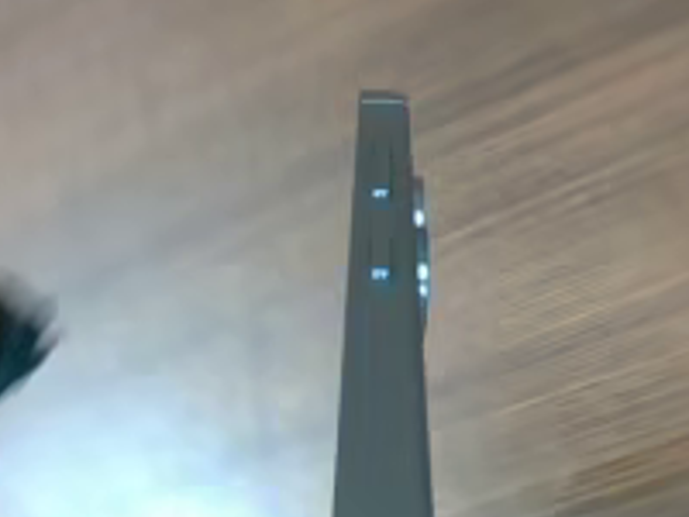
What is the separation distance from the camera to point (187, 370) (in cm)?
45.2

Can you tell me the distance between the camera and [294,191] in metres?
0.46

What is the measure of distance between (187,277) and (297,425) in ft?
0.27

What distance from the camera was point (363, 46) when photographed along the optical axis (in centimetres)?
46.3

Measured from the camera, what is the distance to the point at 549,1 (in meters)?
0.43

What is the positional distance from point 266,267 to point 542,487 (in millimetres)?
143

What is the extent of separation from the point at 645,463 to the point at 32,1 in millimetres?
362

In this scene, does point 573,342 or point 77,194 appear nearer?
point 573,342

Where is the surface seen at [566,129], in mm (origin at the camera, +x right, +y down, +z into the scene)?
(83, -47, 415)

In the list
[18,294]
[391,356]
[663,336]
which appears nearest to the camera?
[391,356]

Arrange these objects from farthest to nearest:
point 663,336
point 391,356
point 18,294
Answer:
point 18,294 → point 663,336 → point 391,356

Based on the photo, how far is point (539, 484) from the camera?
38.0 cm

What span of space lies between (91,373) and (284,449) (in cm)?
9.8

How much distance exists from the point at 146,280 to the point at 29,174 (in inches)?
3.51

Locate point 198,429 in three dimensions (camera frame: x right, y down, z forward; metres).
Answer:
(-0.057, 0.068, 0.441)

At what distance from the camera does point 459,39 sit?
445mm

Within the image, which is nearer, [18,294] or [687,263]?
[687,263]

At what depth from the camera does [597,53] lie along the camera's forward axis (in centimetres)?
41.9

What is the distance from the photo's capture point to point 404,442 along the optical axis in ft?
0.33

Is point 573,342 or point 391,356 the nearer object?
point 391,356

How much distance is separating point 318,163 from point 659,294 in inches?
5.81

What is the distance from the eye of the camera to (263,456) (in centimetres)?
42.6

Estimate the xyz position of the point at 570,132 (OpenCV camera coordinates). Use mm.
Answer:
(84, -46, 414)
